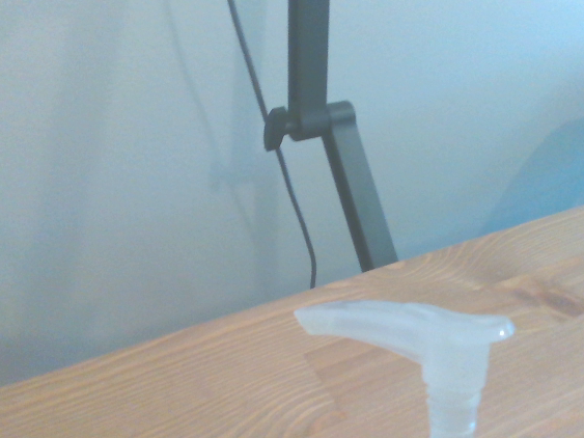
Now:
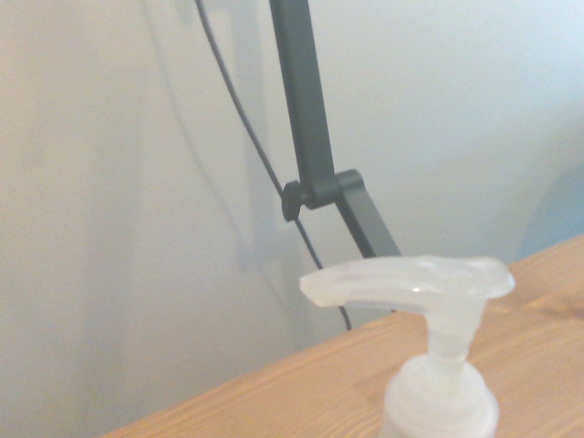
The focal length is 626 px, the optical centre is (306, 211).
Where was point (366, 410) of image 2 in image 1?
[313, 384]
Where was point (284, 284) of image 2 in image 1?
[257, 205]
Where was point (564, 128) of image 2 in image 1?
[575, 77]
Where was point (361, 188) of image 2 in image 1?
[352, 124]
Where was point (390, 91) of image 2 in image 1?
[399, 15]
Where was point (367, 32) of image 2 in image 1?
out of view
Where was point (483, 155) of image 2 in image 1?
[486, 96]
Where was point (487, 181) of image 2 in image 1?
[483, 123]
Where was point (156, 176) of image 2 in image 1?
[130, 77]
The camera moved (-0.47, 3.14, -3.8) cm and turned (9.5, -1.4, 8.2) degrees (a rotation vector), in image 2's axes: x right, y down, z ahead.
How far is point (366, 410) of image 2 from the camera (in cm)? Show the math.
Same point in image 1: (313, 384)
Lens distortion: small
Without the rotation = (313, 384) rotated by (-9.5, 1.4, -8.2) degrees = (363, 498)
Shift in y = 498 - 410 = 88 px
Pixels from centre = 498 - 211 = 287 px
Depth = (focal length * move down - pixels from centre * move ahead) / shift = (626 * 3.14 - 287 * (-3.8)) / 88 = (1965.64 - (-1090.6)) / 88 = 3056.24 / 88 = 34.7 cm
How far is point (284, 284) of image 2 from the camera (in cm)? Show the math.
Same point in image 1: (257, 205)
Lens distortion: small
Without the rotation = (257, 205) rotated by (-9.5, 1.4, -8.2) degrees = (279, 315)
Shift in y = 315 - 284 = 31 px
Pixels from centre = 315 - 211 = 104 px
Depth = (focal length * move down - pixels from centre * move ahead) / shift = (626 * 3.14 - 104 * (-3.8)) / 31 = (1965.64 - (-395.2)) / 31 = 2360.84 / 31 = 76.2 cm
